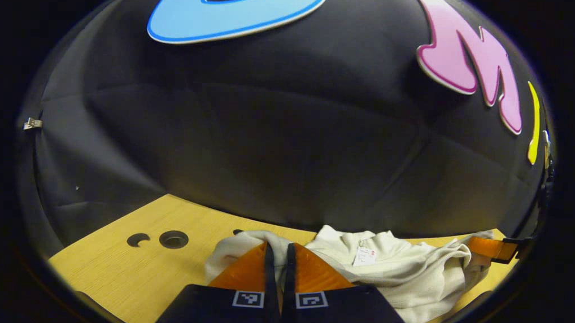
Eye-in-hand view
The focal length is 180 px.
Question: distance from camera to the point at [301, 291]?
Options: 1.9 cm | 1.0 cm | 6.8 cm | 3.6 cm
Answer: 6.8 cm

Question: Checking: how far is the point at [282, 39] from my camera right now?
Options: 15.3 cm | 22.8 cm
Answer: 15.3 cm

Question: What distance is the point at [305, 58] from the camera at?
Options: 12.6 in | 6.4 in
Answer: 6.4 in

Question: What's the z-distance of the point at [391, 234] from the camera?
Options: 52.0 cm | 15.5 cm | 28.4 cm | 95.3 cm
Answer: 28.4 cm

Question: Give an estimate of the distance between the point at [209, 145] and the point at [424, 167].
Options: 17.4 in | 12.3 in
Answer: 12.3 in

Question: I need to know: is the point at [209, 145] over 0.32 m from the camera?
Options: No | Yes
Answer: No

